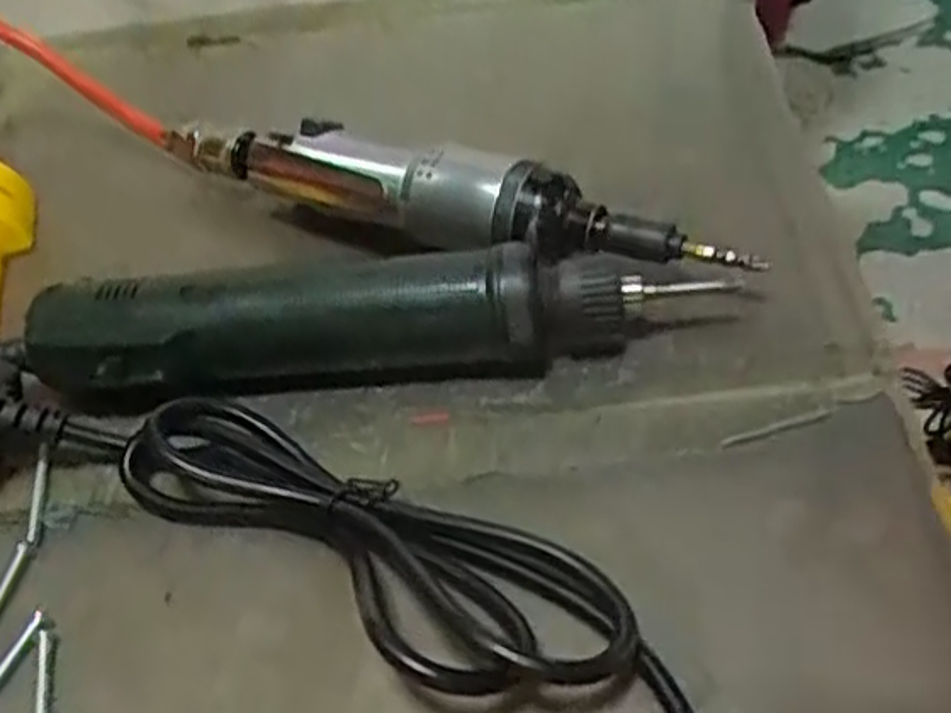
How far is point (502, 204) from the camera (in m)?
0.393
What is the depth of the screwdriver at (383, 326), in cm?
35.8
